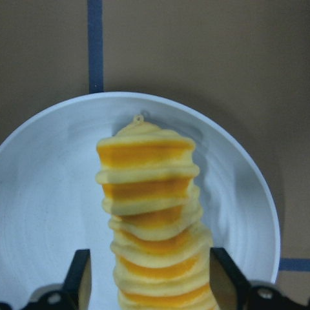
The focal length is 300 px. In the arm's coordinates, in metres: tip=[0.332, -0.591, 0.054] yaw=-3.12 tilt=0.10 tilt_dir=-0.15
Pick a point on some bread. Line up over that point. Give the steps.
Bread: at (148, 194)
Going straight down, the gripper lands at: (150, 255)
Offset right in the image ≈ 0.000 m
Offset up in the image ≈ 0.035 m
Image right, in the arm's axes = (cos(yaw), sin(yaw)) = (cos(-3.12), sin(-3.12)) = (-1.000, -0.022)
Image up, in the arm's axes = (-sin(yaw), cos(yaw)) = (0.022, -1.000)
Move = offset right · image right + offset up · image up = 0.000 · (-1.000, -0.022) + 0.035 · (0.022, -1.000) = (0.001, -0.035) m
New position = tip + move = (0.332, -0.591) + (0.001, -0.035) = (0.333, -0.626) m
Length of the move = √(0.001² + (-0.035)²) = 0.035 m
Lined up already (within 0.02 m)? 0.035 ≥ 0.02, so no
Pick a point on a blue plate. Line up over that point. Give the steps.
Blue plate: at (29, 212)
Going straight down, the gripper lands at: (150, 255)
Offset right in the image ≈ -0.089 m
Offset up in the image ≈ 0.012 m
Image right, in the arm's axes = (cos(yaw), sin(yaw)) = (cos(-3.12), sin(-3.12)) = (-1.000, -0.022)
Image up, in the arm's axes = (-sin(yaw), cos(yaw)) = (0.022, -1.000)
Move = offset right · image right + offset up · image up = -0.089 · (-1.000, -0.022) + 0.012 · (0.022, -1.000) = (0.089, -0.010) m
New position = tip + move = (0.332, -0.591) + (0.089, -0.010) = (0.421, -0.601) m
Length of the move = √(0.089² + (-0.010)²) = 0.090 m
Lined up already (within 0.02 m)? 0.090 ≥ 0.02, so no
